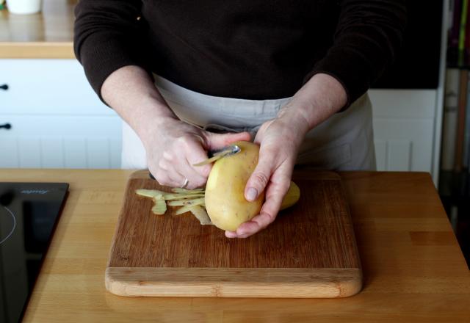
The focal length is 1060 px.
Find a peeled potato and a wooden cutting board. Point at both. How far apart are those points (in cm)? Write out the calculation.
Peeled potato: pixel (232, 189), depth ≈ 149.6 cm
Wooden cutting board: pixel (237, 263), depth ≈ 148.2 cm
Difference across the image ≈ 10.3 cm
Depth difference = 149.6 - 148.2 = 1.4 cm
Straight-line distance = sqrt(difference across the image^2 + depth difference^2) = sqrt(10.3^2 + 1.4^2) = 10.4 cm
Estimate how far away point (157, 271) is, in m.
1.466
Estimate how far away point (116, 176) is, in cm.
178.9
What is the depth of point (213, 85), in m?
1.814
